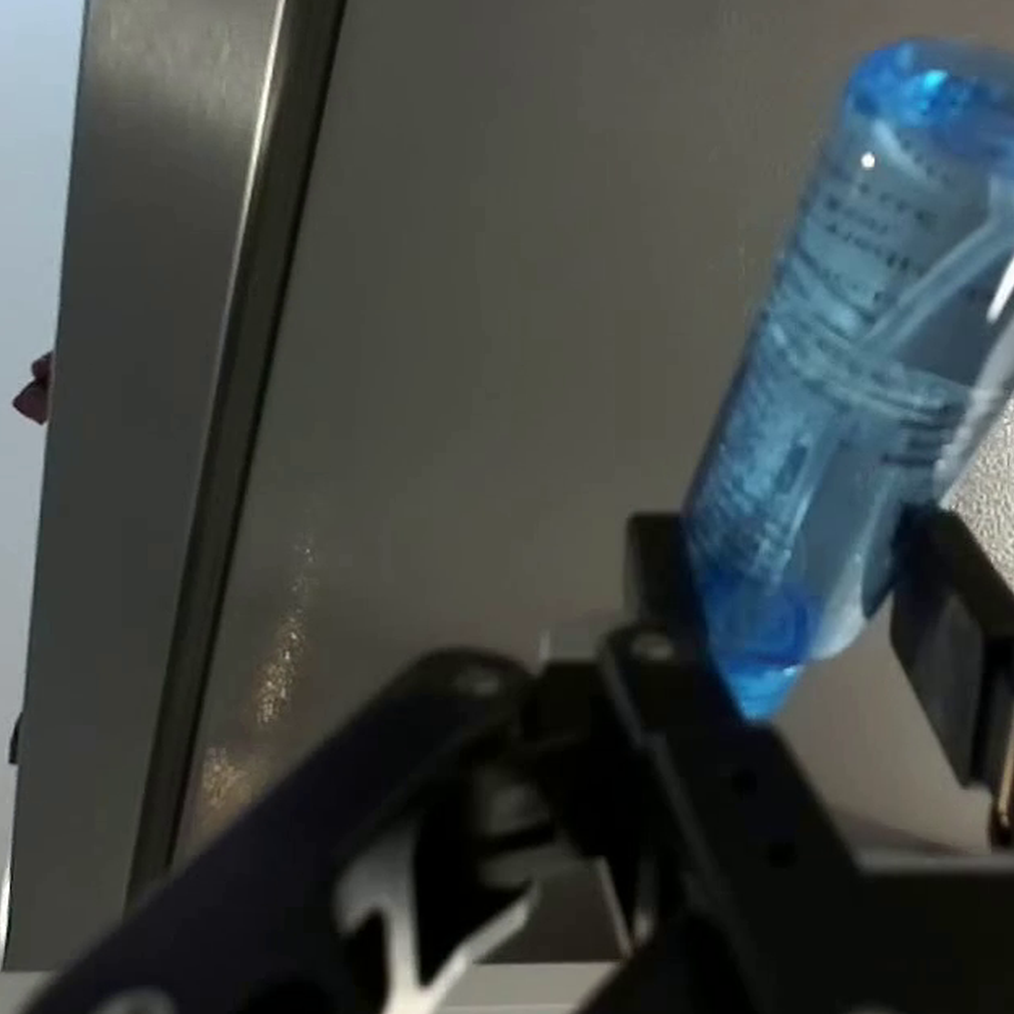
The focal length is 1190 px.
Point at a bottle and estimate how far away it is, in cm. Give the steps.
Pixel: (888, 341)
Endpoints: (762, 303), (978, 444)
Span in pixels = sqrt((978 - 762)**2 + (444 - 303)**2) = 258 px
Actual span ~ 3.1 cm
Distance = focal length * actual span / span in pixels = 1190 * 3.1 / 258 = 14.3 cm
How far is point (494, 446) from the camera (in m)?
0.47
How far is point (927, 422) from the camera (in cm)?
13.9
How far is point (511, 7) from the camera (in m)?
0.39
